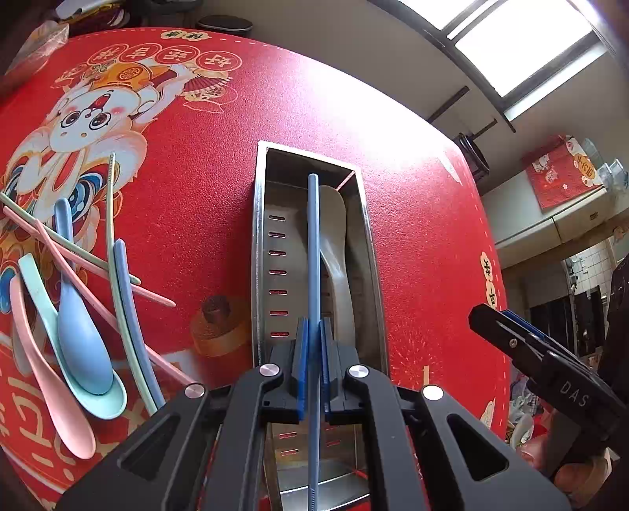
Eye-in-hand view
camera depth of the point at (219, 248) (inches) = 6.8
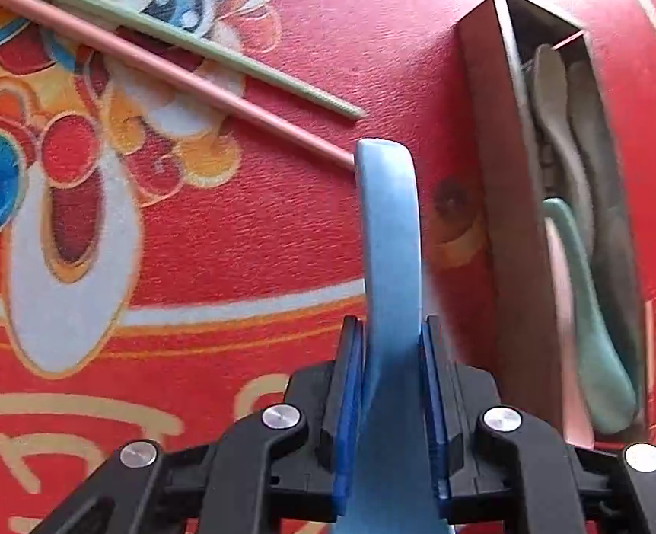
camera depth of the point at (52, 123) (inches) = 5.8
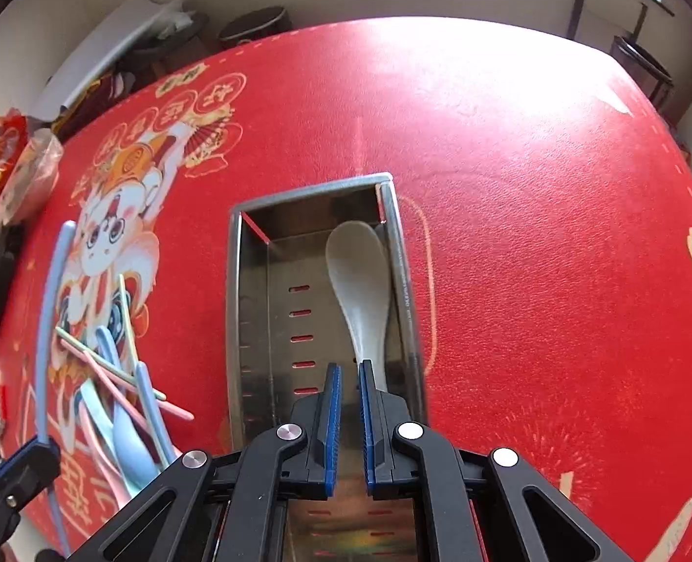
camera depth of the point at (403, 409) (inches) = 3.5
